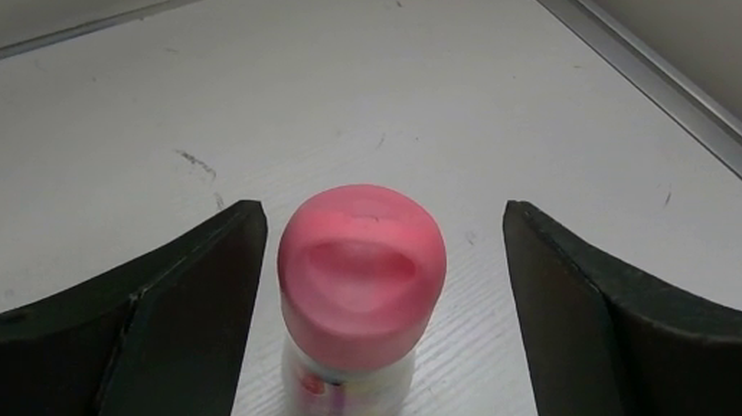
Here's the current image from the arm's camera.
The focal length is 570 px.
Edge to edge, how wide is the pink cap at (360, 249)?
A. 39 millimeters
B. 22 millimeters

A. 39 millimeters

Depth to the pink cap at (360, 249), please.
A. 261 millimeters
B. 184 millimeters
C. 130 millimeters

C. 130 millimeters

